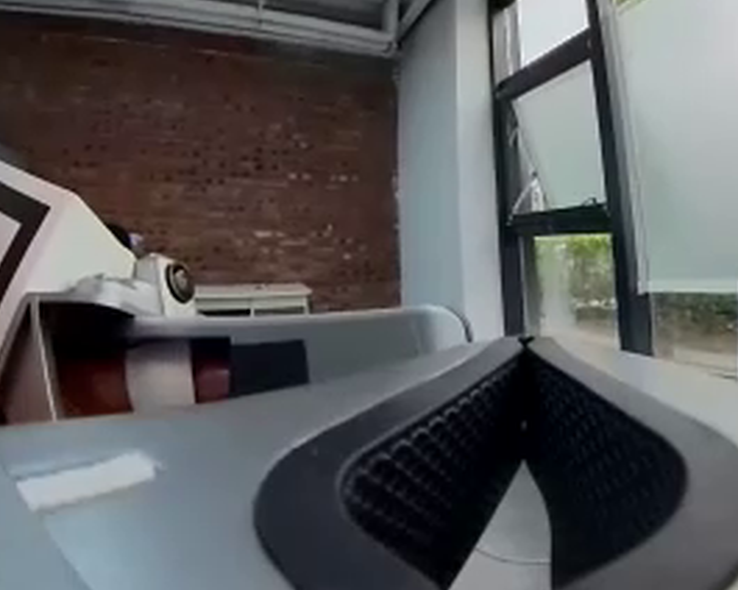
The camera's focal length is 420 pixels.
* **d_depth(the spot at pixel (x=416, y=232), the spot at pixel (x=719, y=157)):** 6.1 feet
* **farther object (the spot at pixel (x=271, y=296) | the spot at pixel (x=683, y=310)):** The spot at pixel (x=271, y=296)
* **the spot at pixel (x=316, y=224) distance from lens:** 10.0 feet
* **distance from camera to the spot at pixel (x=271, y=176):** 9.6 feet
